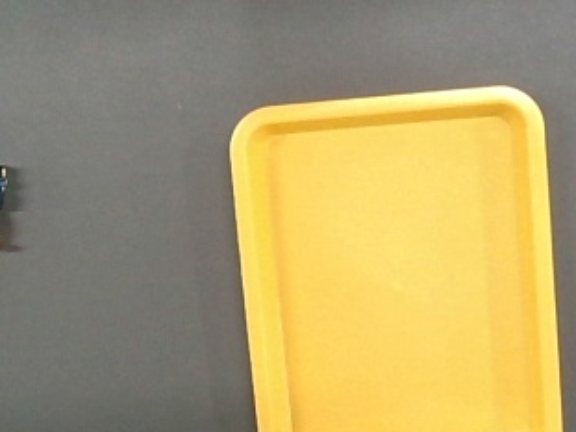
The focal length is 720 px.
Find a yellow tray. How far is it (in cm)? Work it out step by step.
Location: (397, 214)
Edges: (245, 299), (552, 276)
Size in pixels = sqrt((552 - 245)**2 + (299 - 276)**2) = 308 px
Physical size ~ 26.3 cm
Depth = focal length * physical size / size in pixels = 720 * 26.3 / 308 = 61.5 cm
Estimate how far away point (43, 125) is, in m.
0.664
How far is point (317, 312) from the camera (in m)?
0.650
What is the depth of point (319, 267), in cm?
64.6
